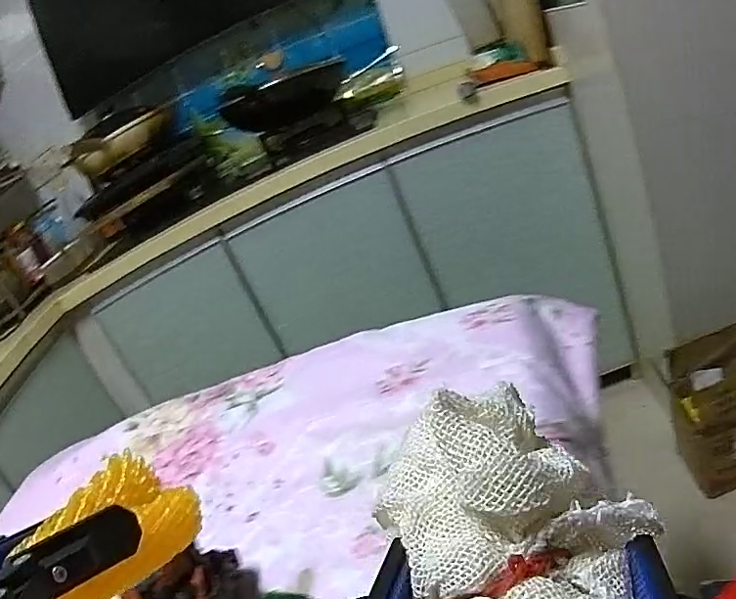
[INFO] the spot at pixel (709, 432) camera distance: 89.3 centimetres
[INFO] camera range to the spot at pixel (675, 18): 77.8 centimetres
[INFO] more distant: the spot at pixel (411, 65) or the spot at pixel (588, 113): the spot at pixel (411, 65)
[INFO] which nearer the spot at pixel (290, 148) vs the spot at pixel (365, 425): the spot at pixel (365, 425)
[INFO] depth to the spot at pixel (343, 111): 140.4 centimetres
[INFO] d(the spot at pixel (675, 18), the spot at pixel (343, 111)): 80.9 centimetres
